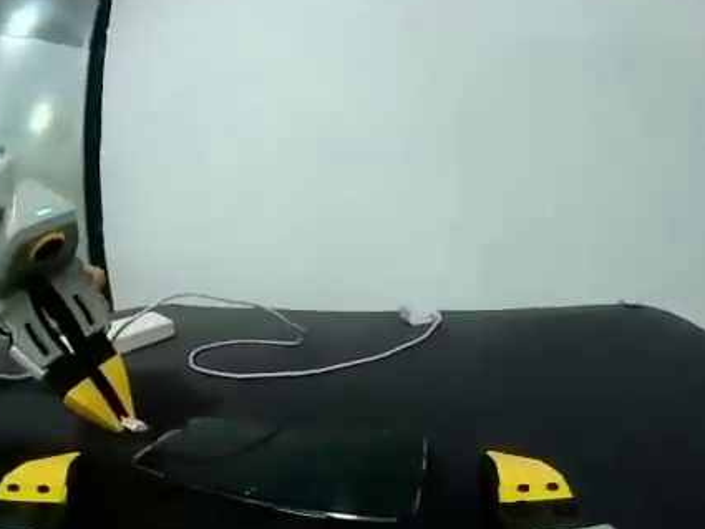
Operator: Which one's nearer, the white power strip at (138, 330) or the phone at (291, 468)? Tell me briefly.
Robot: The phone.
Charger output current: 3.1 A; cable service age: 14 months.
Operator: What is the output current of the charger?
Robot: The charger's output current is 3.1 A.
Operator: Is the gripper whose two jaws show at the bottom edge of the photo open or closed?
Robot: It is open, with its two jaws spread wide apart.
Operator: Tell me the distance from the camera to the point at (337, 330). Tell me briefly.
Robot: Close to 485 millimeters.
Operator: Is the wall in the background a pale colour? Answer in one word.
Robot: Yes
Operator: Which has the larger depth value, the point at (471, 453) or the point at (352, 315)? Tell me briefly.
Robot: Farther: the point at (352, 315)
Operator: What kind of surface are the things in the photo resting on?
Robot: They are resting on a black tabletop.
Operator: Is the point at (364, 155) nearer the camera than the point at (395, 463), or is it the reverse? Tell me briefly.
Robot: The point at (395, 463) is closest.
